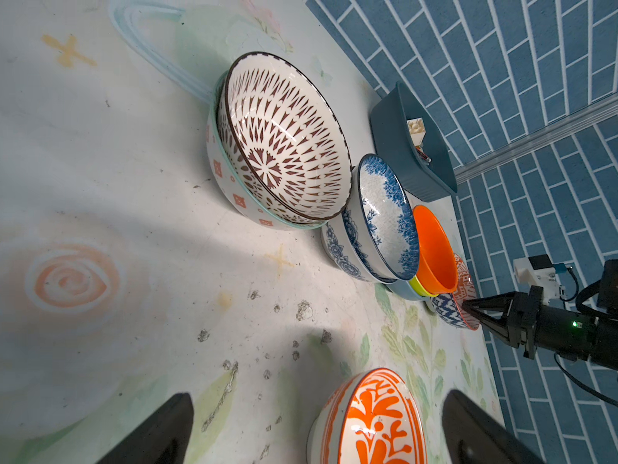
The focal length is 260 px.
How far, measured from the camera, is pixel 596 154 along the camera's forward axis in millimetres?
626

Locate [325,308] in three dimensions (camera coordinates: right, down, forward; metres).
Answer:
(0.017, 0.073, 0.257)

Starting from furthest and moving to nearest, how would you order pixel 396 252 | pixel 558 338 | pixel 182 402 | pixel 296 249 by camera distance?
1. pixel 558 338
2. pixel 396 252
3. pixel 296 249
4. pixel 182 402

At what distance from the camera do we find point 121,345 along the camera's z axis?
0.14m

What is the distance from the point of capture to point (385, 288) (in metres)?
0.35

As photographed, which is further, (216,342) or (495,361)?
(495,361)

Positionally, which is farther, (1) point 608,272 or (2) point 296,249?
(1) point 608,272

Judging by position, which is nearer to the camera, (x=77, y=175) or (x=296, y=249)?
(x=77, y=175)

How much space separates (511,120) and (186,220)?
81.9cm

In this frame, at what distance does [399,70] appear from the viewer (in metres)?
0.56

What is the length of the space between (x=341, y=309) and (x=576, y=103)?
798 millimetres

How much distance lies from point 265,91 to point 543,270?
0.46m

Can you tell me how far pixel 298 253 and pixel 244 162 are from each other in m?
0.12

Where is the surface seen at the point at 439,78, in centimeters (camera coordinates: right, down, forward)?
(28.5, -30.9, 57.6)

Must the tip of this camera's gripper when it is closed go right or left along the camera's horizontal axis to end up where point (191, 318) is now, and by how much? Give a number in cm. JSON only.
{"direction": "left", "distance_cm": 7.9}

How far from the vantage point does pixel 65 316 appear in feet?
0.42

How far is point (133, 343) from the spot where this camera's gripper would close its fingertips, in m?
0.11

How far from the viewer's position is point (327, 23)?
486 mm

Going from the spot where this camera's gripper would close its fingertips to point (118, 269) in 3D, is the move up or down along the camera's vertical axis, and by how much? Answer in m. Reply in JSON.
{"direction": "up", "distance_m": 0.036}

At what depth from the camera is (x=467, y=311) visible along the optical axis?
405mm

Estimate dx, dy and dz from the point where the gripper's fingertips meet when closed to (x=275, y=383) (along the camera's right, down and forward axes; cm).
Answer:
(-2.8, 5.3, 10.3)

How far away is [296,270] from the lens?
24.4cm

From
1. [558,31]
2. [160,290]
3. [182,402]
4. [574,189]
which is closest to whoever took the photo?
[182,402]

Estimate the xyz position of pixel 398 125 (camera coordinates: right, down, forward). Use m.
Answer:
(0.146, -0.161, 0.431)

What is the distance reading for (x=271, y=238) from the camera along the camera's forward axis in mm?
236

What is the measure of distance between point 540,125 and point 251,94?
835mm

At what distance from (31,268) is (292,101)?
190 mm
